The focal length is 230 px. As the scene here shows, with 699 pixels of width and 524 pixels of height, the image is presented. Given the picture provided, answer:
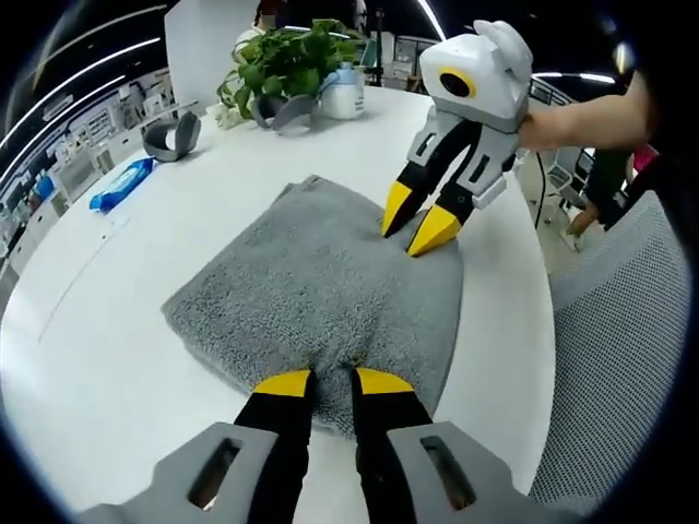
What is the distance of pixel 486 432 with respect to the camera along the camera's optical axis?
101 millimetres

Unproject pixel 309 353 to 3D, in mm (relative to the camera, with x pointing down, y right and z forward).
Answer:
(48, -17, 120)

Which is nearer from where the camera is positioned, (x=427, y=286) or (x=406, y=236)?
(x=427, y=286)

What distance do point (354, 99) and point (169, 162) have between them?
1.513 ft

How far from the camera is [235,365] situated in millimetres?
110

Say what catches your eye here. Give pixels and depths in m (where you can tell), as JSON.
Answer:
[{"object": "grey towel", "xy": [317, 273], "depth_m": 0.153}, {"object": "grey mesh chair", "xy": [623, 360]}, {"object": "potted plant", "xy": [289, 60]}, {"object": "white table", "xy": [109, 328]}, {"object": "white bottle", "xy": [347, 93], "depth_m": 0.438}, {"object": "blue packet", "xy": [121, 183]}]

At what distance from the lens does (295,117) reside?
392 mm

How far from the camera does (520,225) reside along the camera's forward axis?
0.814 feet

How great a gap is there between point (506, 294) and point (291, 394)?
20.0 cm

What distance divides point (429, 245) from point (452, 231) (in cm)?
2.1

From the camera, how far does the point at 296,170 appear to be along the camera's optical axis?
0.30 m

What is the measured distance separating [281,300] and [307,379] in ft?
0.17

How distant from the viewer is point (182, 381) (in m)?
0.12

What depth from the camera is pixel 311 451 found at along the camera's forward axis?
0.10m

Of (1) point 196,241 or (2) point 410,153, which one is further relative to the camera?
(1) point 196,241

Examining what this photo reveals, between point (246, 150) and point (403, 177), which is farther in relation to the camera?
point (246, 150)

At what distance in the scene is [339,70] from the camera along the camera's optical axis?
1.323ft

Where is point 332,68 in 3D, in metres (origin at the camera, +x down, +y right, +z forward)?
(-0.460, -0.021, 0.392)
